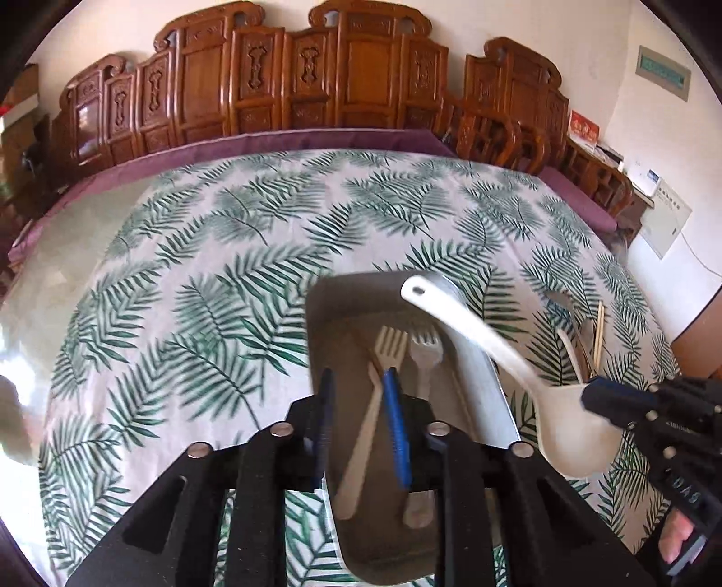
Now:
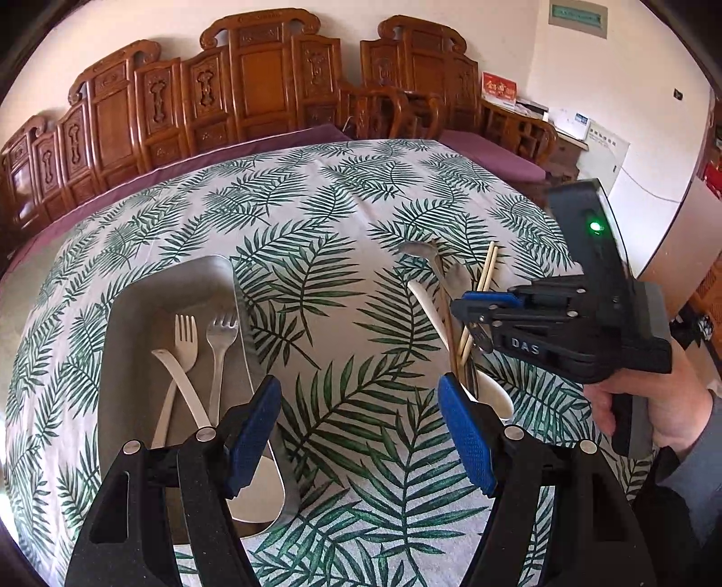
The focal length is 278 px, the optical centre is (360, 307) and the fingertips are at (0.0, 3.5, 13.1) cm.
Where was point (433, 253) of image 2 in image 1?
[568, 305]
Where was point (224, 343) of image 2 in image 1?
[428, 363]
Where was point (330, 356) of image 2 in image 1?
[513, 385]
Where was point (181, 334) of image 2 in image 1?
[384, 346]
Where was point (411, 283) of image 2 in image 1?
[558, 329]
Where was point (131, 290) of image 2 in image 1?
[321, 284]
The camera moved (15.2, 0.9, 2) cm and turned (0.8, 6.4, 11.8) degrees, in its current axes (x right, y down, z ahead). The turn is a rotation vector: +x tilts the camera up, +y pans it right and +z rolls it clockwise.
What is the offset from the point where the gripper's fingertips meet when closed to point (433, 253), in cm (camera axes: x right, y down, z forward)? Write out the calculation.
Match in image 1: (568, 305)
Lens distortion: too large to triangulate
Depth ≈ 29.9 cm
Right of the camera ≈ 8.1 cm
Down from the camera ≈ -6.1 cm
Offset = (right, down, depth) - fingertips = (8.1, -6.1, 29.9) - (0.0, 3.5, 13.1) = (8.1, -9.6, 16.8) cm
Would the fingertips close on that exact spot? no
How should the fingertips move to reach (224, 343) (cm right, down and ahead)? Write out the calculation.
Match in image 1: (428, 363)
Lens distortion: too large to triangulate
Depth ≈ 19.8 cm
Right of the camera ≈ -10.7 cm
Down from the camera ≈ 2.8 cm
Offset = (right, down, depth) - fingertips = (-10.7, 2.8, 19.8) - (0.0, 3.5, 13.1) = (-10.7, -0.7, 6.7) cm
Would the fingertips close on that exact spot? no
